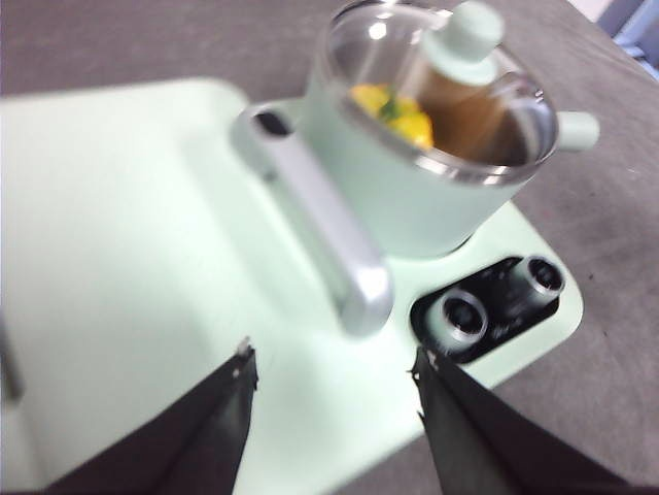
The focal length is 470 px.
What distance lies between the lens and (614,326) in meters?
0.428

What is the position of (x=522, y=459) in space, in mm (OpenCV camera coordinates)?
(28, 32, 72)

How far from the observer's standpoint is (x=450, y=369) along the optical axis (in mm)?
102

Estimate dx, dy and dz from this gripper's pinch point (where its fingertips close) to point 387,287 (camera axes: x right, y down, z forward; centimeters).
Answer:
(2.4, -0.8, 9.0)

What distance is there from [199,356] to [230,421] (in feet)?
0.378

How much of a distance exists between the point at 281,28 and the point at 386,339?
0.412 meters

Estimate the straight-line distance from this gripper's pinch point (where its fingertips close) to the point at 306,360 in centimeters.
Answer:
9.4

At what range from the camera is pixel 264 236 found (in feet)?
0.829

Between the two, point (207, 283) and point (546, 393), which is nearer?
point (207, 283)

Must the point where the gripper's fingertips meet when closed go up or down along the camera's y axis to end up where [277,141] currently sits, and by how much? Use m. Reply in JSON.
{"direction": "up", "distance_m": 0.083}

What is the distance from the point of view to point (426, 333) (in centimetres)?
28.8

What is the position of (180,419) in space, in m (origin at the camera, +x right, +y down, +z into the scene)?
(-0.028, 0.031, 0.085)

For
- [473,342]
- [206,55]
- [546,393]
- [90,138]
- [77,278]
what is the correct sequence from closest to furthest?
[77,278] → [90,138] → [473,342] → [546,393] → [206,55]

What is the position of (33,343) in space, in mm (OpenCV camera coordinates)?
(-124, 39, 191)

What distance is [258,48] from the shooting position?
1.600ft

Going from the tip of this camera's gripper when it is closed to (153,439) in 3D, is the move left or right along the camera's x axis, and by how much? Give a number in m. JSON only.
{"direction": "left", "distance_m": 0.031}

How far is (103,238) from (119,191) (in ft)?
0.098

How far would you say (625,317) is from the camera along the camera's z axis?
440mm

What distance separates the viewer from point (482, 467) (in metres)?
0.079

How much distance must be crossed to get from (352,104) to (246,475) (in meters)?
0.190

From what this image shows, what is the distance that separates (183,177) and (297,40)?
323 mm

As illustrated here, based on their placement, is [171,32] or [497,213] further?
[171,32]

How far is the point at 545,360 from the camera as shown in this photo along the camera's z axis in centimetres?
38.2

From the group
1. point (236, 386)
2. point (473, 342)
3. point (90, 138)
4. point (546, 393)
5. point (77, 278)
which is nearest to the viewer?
point (236, 386)

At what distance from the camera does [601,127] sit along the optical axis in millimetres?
627

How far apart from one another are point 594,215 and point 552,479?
516 millimetres

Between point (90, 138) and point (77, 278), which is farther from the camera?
point (90, 138)
